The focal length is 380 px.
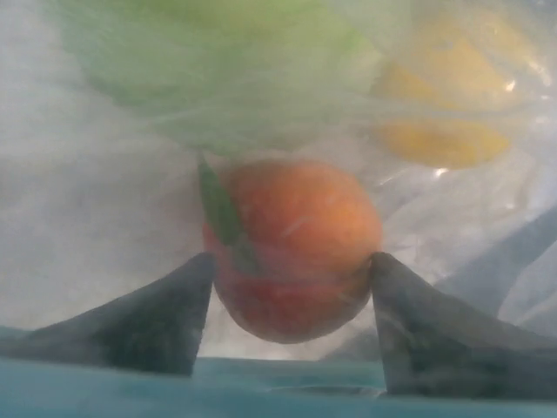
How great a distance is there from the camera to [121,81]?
14.6 cm

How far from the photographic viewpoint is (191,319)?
0.119m

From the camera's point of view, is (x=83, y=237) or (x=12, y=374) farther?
(x=83, y=237)

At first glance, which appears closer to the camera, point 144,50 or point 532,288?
point 144,50

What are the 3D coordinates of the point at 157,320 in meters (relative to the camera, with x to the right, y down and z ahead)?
(-0.029, 0.027, 0.092)

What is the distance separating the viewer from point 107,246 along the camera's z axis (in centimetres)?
17.0

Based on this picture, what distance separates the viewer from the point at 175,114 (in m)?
0.158

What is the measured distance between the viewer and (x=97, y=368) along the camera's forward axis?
2.63 inches

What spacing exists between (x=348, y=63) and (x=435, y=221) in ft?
0.425

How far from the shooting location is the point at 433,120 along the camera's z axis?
7.42 inches

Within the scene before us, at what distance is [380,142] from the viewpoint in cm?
19.1

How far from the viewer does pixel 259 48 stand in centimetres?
15.6

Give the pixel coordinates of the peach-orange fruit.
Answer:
[294,248]

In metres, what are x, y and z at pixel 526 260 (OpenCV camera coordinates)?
(0.213, 0.044, 0.303)

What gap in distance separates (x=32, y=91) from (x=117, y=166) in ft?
0.122

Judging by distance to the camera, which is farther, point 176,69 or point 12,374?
point 176,69

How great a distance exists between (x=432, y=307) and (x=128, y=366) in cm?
6.8

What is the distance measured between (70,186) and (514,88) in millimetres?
237
